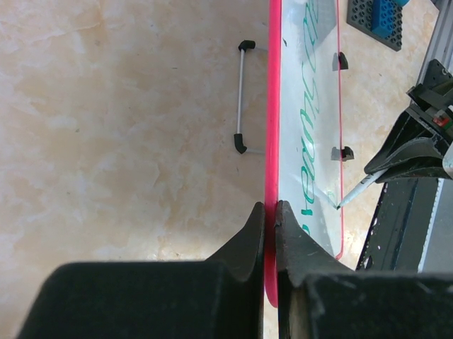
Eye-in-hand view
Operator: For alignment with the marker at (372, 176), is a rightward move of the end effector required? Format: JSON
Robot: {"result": true}
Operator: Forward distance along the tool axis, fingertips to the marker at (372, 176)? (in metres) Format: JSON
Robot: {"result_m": 0.131}
